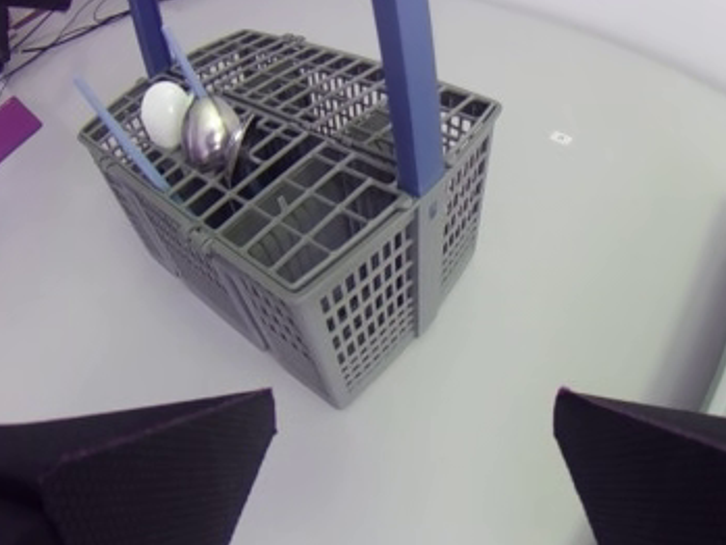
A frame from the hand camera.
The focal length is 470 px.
Is point (x=109, y=350) nearer to the camera than point (x=373, y=231), or the other way round? -> point (x=373, y=231)
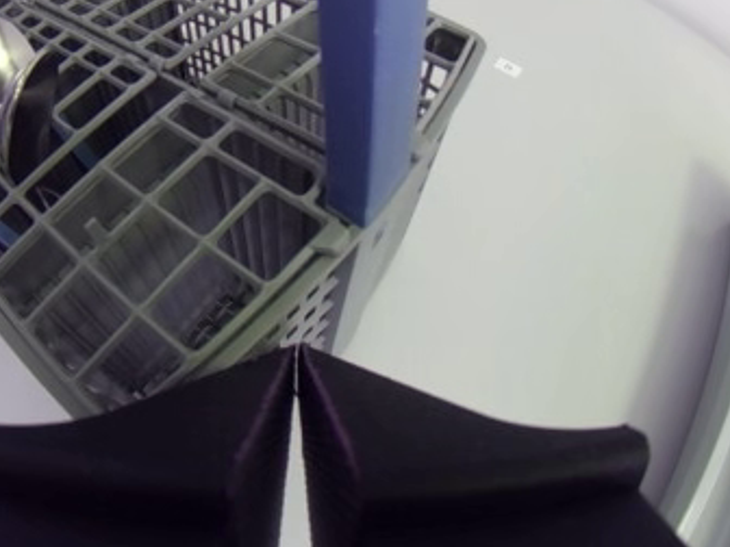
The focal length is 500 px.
Is point (x=672, y=511) nearer to the camera than point (x=663, y=482), or the other way round? -> point (x=672, y=511)
